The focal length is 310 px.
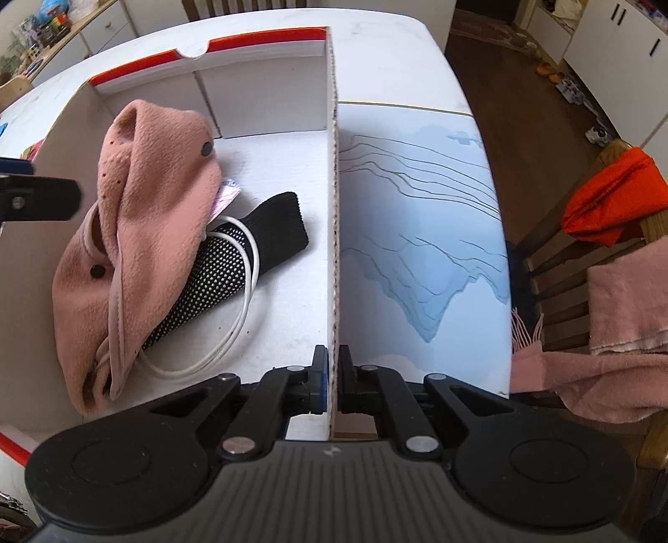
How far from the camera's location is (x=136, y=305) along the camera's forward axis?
0.482ft

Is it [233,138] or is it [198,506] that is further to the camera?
[233,138]

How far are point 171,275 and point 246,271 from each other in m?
0.044

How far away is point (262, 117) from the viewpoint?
0.202 meters

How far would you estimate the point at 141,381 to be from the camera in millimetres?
158

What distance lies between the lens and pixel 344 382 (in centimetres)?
10.1

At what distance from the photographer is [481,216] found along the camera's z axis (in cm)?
21.0

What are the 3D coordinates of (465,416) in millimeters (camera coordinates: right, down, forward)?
(30, 27, 66)

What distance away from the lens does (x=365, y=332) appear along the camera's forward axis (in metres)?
0.176

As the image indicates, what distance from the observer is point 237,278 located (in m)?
0.170

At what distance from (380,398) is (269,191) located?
162mm

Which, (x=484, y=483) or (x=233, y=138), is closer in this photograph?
(x=484, y=483)

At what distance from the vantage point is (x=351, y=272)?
0.187m

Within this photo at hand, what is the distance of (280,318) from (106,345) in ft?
0.360

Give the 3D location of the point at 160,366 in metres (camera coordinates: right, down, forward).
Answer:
(-0.108, 0.040, 0.164)

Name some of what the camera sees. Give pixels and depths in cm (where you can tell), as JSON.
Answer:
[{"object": "white cord", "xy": [234, 326]}, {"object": "black sock", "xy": [251, 251], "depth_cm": 16.9}, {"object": "pale blue mat", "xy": [418, 230]}]

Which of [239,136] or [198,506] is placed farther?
[239,136]

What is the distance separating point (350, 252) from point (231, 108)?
0.479 ft
